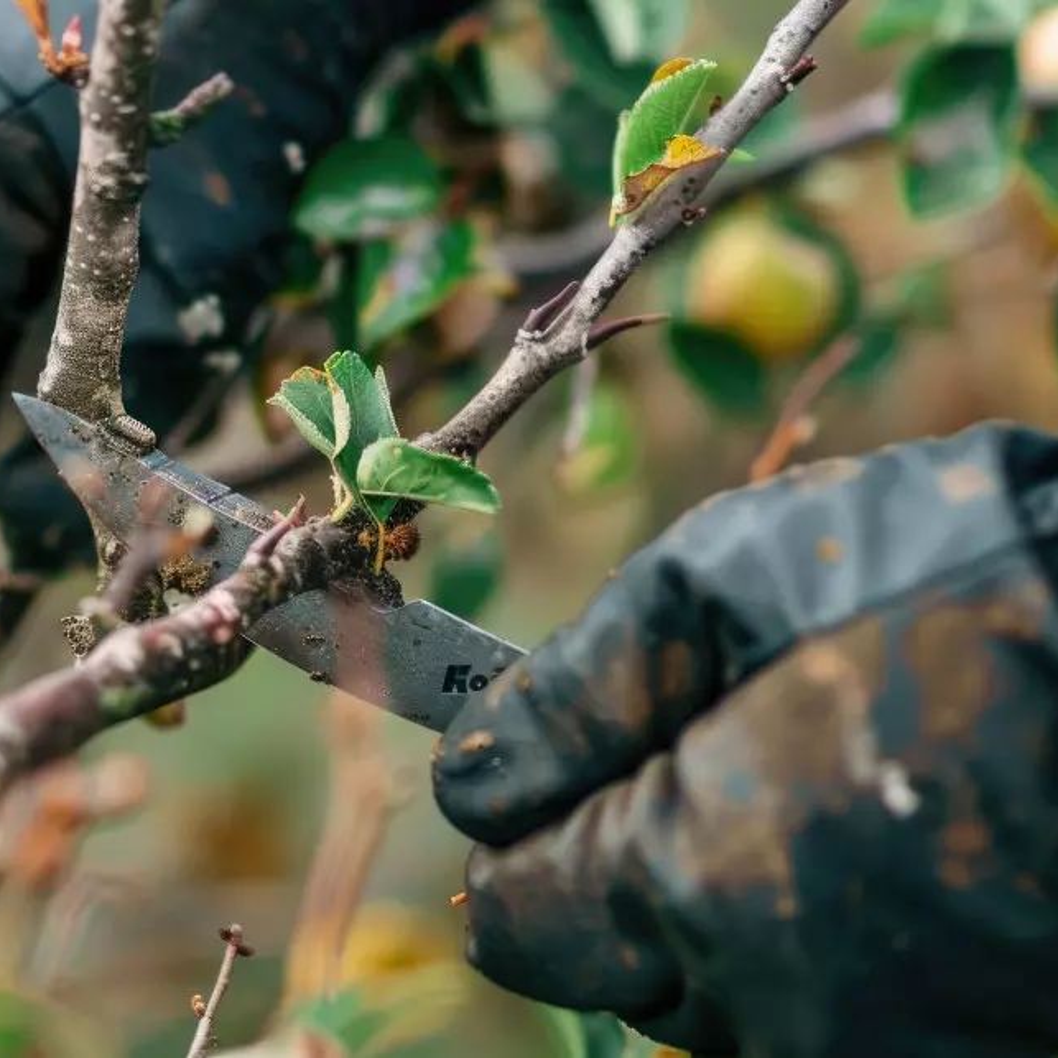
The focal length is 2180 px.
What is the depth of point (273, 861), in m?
0.624
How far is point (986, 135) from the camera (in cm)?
49.6
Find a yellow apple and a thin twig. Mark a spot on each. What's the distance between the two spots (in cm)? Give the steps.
Yellow apple: pixel (764, 285), depth ≈ 52.1 cm
Thin twig: pixel (341, 849), depth ≈ 51.3 cm
Gap across the image ≈ 16.8 cm
Depth gap = 52.1 - 51.3 = 0.8 cm
Straight-line distance = √(gap across the image² + depth gap²) = √(16.8² + 0.8²) = 16.8 cm
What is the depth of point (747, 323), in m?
0.530
